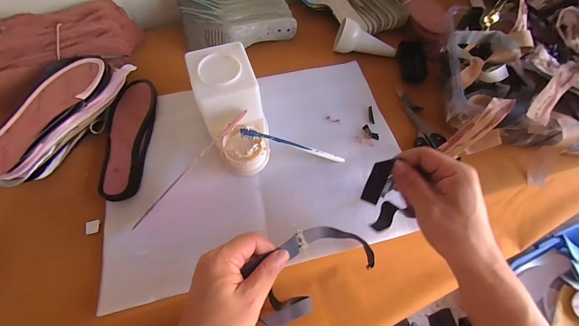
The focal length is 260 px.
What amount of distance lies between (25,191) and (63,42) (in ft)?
0.916

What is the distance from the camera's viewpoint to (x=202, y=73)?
15.86 inches

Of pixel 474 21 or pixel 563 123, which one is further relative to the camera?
pixel 474 21

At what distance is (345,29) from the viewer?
1.781 ft

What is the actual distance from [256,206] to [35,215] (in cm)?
35.4

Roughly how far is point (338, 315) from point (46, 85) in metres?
0.619

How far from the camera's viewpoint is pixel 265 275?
261 mm

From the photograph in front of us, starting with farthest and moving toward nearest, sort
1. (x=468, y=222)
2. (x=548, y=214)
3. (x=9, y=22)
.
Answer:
(x=548, y=214) > (x=9, y=22) > (x=468, y=222)

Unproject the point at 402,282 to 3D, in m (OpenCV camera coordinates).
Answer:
(0.202, 0.213, 0.467)

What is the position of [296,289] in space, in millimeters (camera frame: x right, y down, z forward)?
(12, 218, 450)

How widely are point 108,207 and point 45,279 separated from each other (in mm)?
146

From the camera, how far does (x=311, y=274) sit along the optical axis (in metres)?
0.471

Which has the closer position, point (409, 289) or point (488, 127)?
point (488, 127)

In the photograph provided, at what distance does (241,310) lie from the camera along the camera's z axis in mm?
235

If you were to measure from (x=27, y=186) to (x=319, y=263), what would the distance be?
505mm

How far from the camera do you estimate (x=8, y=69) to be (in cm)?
44.7

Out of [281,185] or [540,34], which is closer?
[281,185]

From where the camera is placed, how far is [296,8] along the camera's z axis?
0.621 metres

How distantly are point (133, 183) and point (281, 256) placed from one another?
306 millimetres

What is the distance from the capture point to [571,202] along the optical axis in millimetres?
546

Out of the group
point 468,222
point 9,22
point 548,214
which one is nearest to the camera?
point 468,222

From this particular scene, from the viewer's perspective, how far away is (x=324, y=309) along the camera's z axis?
0.441m

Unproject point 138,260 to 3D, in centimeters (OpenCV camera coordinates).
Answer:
(-22.2, 14.3, 38.4)
